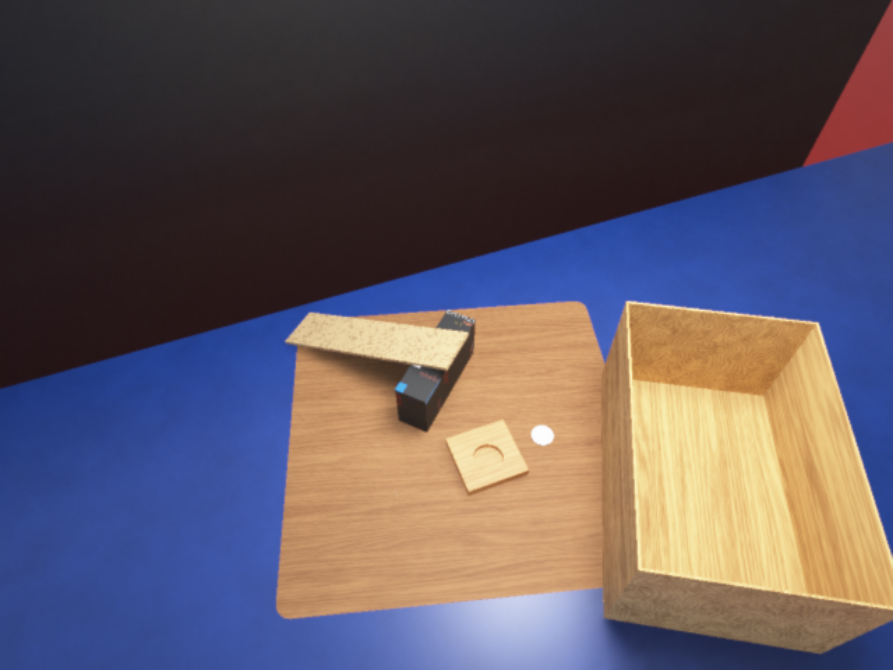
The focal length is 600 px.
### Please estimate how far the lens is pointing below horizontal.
50°

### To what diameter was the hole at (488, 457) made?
0.03 m

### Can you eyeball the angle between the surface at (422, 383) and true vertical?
90°

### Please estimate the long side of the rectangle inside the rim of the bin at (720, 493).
0.25 m

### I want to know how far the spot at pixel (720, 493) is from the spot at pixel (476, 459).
0.24 m

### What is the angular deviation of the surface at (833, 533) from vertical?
0°

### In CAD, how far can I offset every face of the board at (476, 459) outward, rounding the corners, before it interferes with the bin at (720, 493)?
0.07 m

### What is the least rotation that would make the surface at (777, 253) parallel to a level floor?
0°

